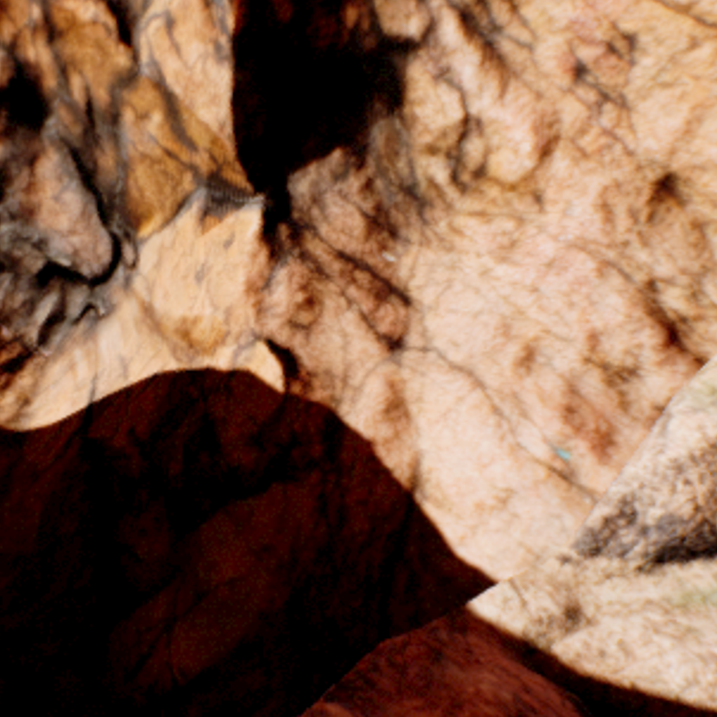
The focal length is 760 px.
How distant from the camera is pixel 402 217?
41.4 ft

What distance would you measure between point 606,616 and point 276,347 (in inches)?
206

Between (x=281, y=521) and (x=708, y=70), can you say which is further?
(x=708, y=70)

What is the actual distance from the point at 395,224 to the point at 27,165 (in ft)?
22.2

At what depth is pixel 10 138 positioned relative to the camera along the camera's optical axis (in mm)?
12969

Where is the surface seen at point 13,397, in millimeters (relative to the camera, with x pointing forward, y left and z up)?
(13068, 6374, -722)

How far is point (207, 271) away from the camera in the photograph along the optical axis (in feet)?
37.9

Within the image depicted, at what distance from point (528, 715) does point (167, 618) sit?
5.14m

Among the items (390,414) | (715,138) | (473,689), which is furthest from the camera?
(715,138)

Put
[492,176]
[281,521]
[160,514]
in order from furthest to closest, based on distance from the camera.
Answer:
[492,176] > [160,514] > [281,521]

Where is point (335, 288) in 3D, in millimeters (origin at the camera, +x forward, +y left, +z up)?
(11514, 421, 1035)

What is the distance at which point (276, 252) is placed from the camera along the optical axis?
11541 mm

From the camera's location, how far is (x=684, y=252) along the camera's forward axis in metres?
11.4

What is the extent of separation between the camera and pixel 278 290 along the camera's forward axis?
11.1 meters

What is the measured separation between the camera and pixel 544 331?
10524 mm

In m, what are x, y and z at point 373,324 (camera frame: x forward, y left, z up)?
(11.47, -0.14, 0.50)

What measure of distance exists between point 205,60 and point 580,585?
8.80m

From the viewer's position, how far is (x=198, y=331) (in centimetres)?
1162

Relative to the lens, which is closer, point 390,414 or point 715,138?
point 390,414

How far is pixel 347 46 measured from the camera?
12.4 meters

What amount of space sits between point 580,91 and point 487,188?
1.80 m

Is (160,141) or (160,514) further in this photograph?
(160,141)

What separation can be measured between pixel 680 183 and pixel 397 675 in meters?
8.20
